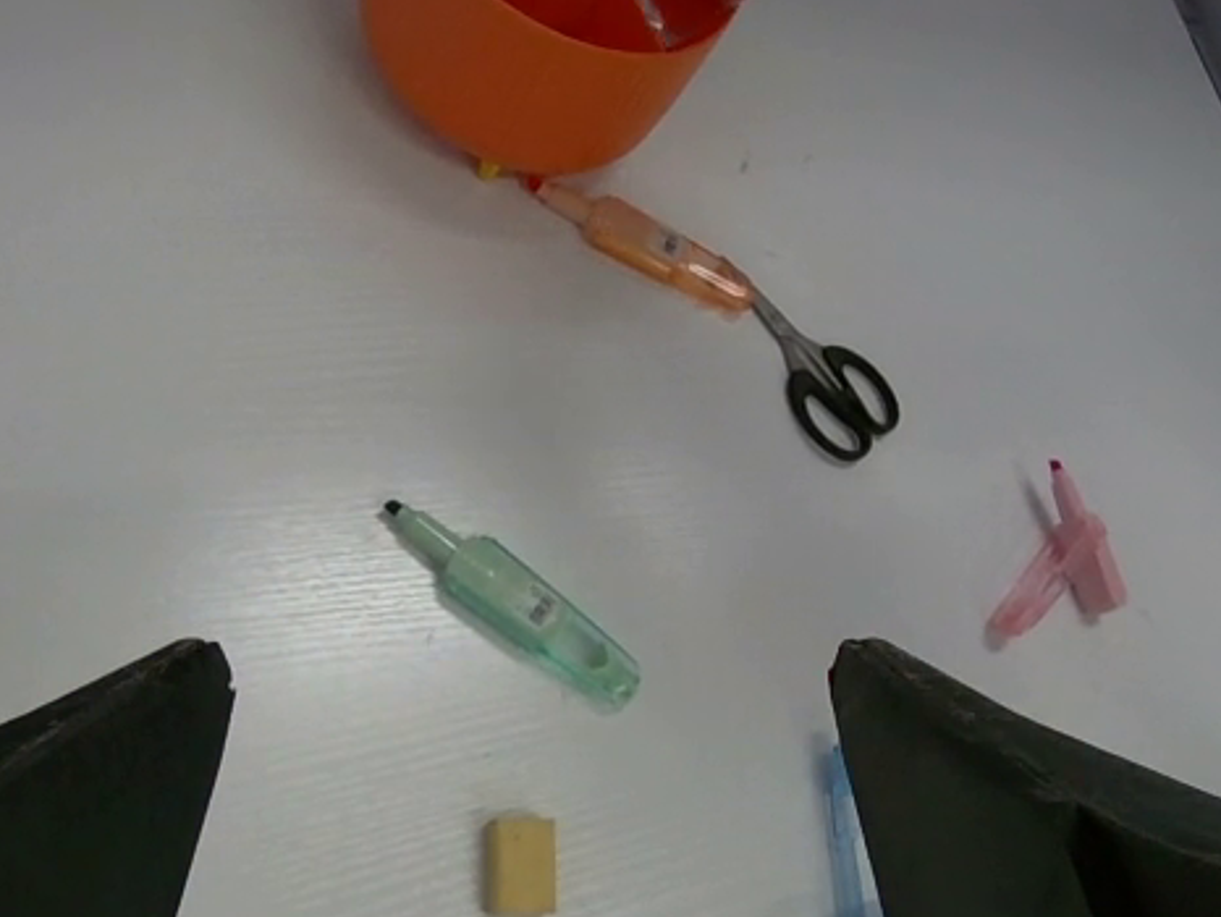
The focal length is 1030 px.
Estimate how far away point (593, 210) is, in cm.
45.6
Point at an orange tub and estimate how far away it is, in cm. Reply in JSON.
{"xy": [535, 100], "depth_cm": 39.9}
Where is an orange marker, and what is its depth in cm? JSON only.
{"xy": [622, 231], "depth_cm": 45.6}
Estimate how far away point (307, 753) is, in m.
0.343
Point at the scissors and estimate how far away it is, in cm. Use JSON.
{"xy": [826, 375], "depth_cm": 49.1}
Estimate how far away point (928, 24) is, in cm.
62.3
